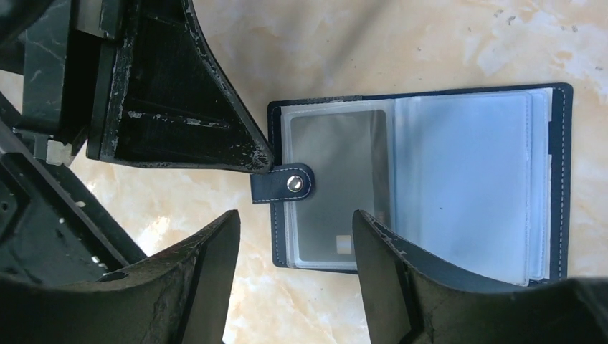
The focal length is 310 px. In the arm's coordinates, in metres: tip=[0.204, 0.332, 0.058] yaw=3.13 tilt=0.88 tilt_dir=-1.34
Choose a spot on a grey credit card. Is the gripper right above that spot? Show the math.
Grey credit card: at (337, 186)
Spot straight below the gripper: (314, 207)
Error right in the picture ≈ 0.014 m
Error up in the picture ≈ 0.013 m
Picture right, in the arm's axes = (cos(yaw), sin(yaw)) = (cos(3.13), sin(3.13)) = (-1.000, 0.012)
Picture up, in the arm's axes = (-sin(yaw), cos(yaw)) = (-0.012, -1.000)
Move = error right × picture right + error up × picture up = 0.014 × (-1.000, 0.012) + 0.013 × (-0.012, -1.000) = (-0.014, -0.013) m
Goal = tip + move = (0.204, 0.332) + (-0.014, -0.013) = (0.190, 0.319) m
Distance to move = √((-0.014)² + (-0.013)²) = 0.019 m
Lined up (within 0.02 m)? 0.019 < 0.02, so yes
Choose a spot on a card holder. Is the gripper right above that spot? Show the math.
Card holder: at (459, 180)
Spot straight below the gripper: (314, 207)
Error right in the picture ≈ 0.078 m
Error up in the picture ≈ 0.018 m
Picture right, in the arm's axes = (cos(yaw), sin(yaw)) = (cos(3.13), sin(3.13)) = (-1.000, 0.012)
Picture up, in the arm's axes = (-sin(yaw), cos(yaw)) = (-0.012, -1.000)
Move = error right × picture right + error up × picture up = 0.078 × (-1.000, 0.012) + 0.018 × (-0.012, -1.000) = (-0.078, -0.017) m
Goal = tip + move = (0.204, 0.332) + (-0.078, -0.017) = (0.126, 0.315) m
Distance to move = √((-0.078)² + (-0.017)²) = 0.080 m
Lined up (within 0.02 m)? 0.080 ≥ 0.02, so no
